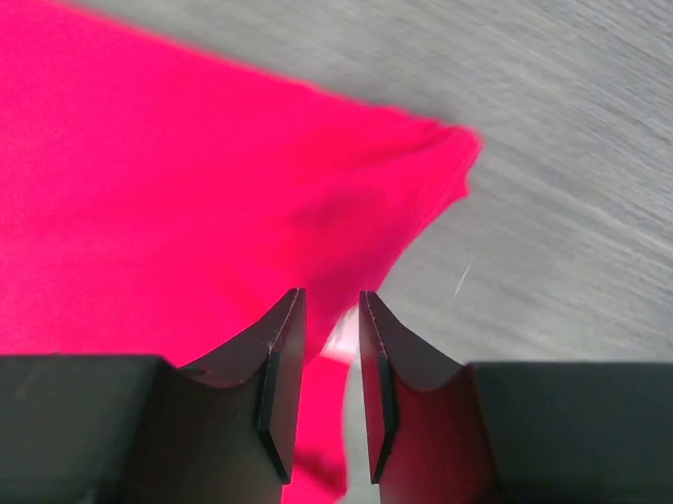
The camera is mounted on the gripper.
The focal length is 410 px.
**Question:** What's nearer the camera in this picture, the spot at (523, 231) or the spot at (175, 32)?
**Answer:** spot at (175, 32)

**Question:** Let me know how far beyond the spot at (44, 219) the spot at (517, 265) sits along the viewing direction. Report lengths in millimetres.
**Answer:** 31

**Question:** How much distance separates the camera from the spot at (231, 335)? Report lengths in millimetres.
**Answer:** 180

